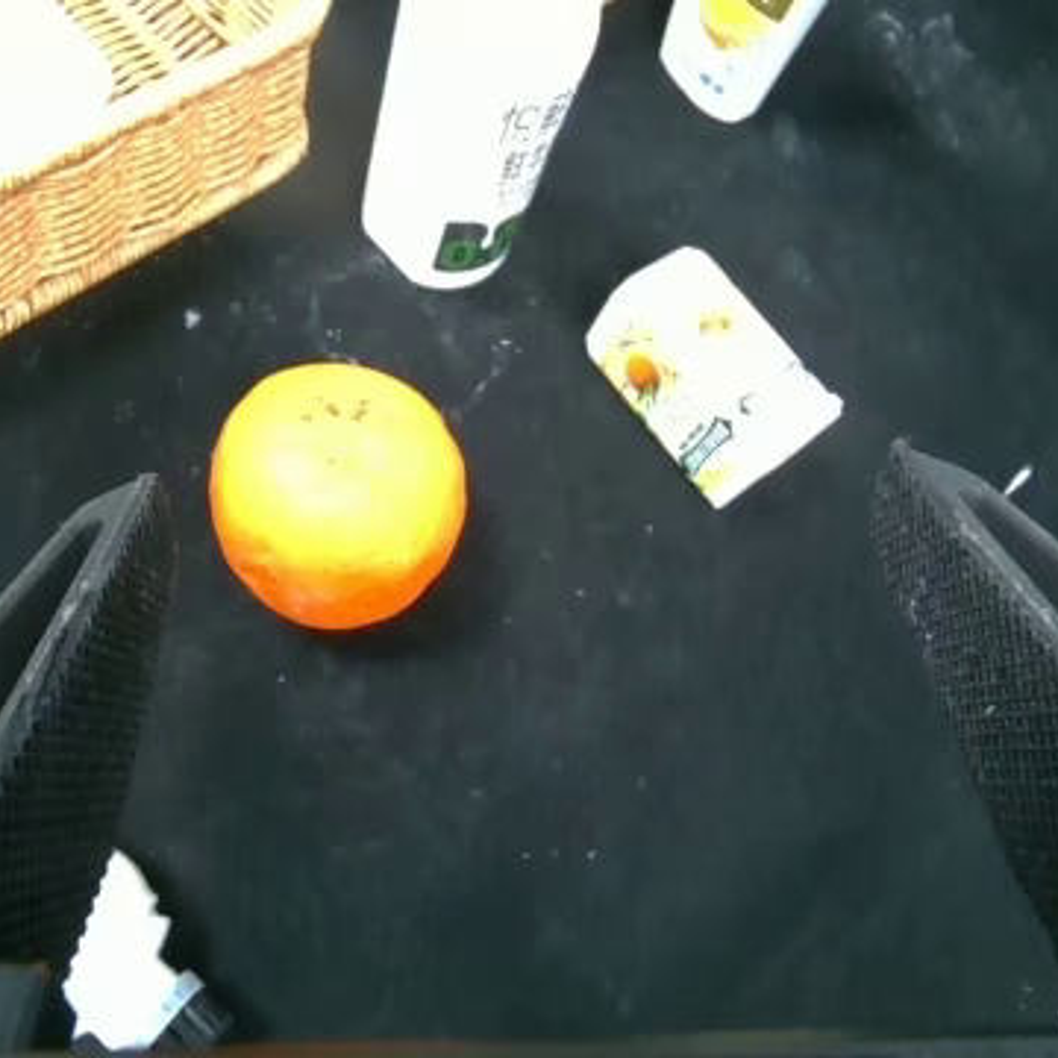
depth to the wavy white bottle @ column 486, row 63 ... 267 mm
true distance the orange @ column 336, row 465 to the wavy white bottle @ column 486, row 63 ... 124 mm
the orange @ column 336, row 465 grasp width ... 67 mm
